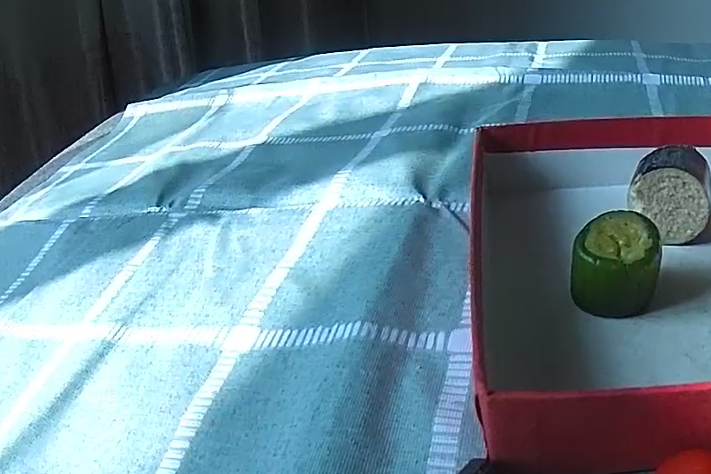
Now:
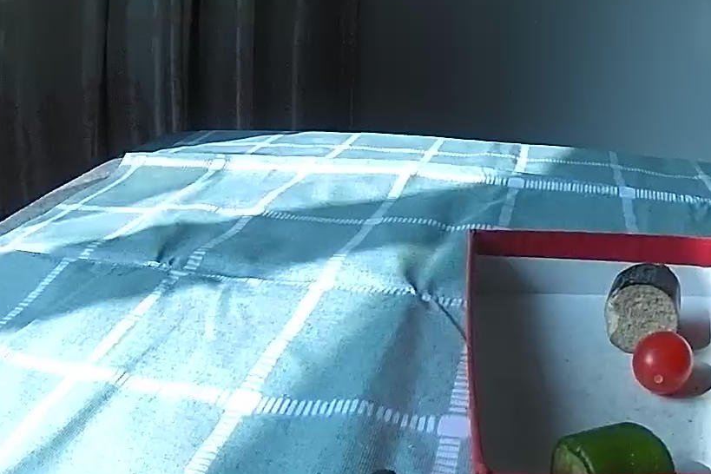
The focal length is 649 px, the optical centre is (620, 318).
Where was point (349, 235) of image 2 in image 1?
[355, 150]
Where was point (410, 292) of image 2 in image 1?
[419, 201]
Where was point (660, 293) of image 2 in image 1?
[687, 177]
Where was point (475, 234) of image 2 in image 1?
[482, 132]
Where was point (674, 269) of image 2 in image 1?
[703, 151]
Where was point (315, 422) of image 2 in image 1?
[315, 351]
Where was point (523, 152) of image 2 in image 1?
[540, 49]
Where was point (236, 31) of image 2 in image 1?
out of view
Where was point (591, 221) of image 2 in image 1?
[612, 110]
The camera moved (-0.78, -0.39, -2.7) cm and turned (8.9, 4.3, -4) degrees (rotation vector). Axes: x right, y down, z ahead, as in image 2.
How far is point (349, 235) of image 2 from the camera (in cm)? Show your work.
In image 1: (355, 150)
Lens distortion: too large to triangulate
Estimated depth ≈ 37.5 cm
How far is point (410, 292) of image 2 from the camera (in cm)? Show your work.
In image 1: (419, 201)
Lens distortion: too large to triangulate
Estimated depth ≈ 32.3 cm
